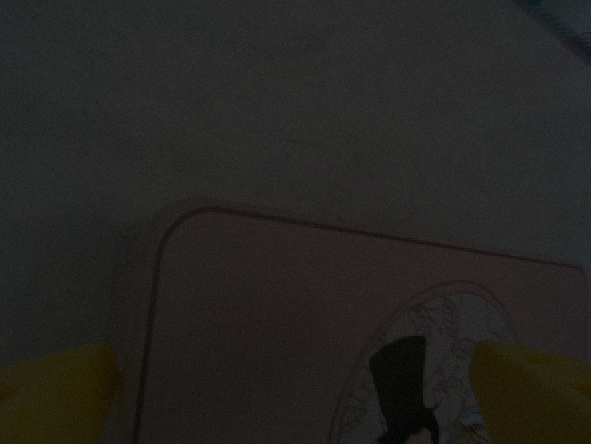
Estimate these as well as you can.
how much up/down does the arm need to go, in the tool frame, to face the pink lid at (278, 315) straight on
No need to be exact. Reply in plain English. A correction of 2 mm up.
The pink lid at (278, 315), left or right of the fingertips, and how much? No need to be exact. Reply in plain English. Maybe 4 mm to the left.
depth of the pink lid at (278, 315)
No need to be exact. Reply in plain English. Roughly 105 mm from the viewpoint.
